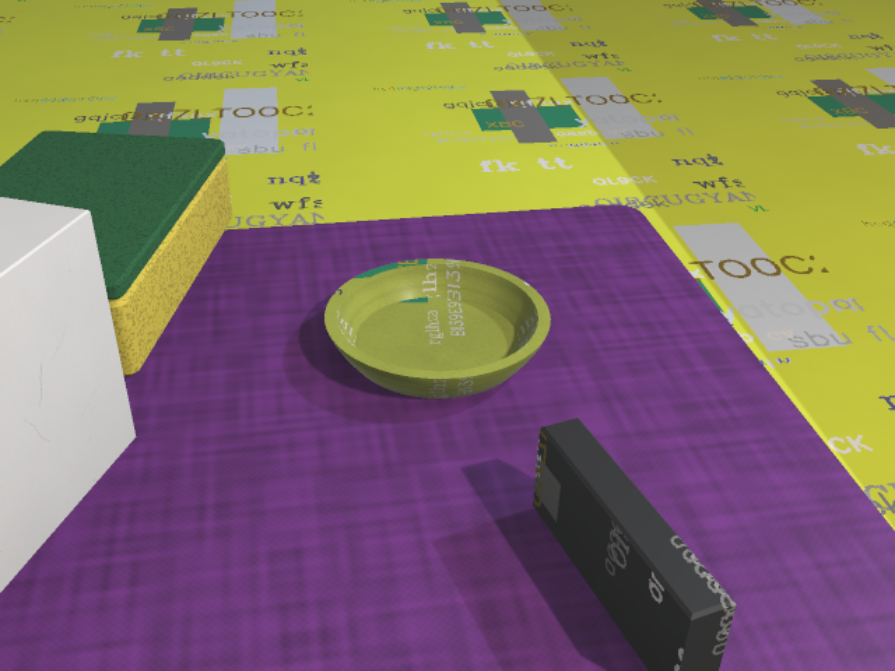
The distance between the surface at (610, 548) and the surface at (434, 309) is 13 cm.
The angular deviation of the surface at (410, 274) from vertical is 25°.
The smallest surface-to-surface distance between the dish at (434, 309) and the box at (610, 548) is 4 cm.
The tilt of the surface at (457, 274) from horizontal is 65°.
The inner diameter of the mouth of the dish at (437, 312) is 6 cm.
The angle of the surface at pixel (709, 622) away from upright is 0°.
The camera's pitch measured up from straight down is 57°.
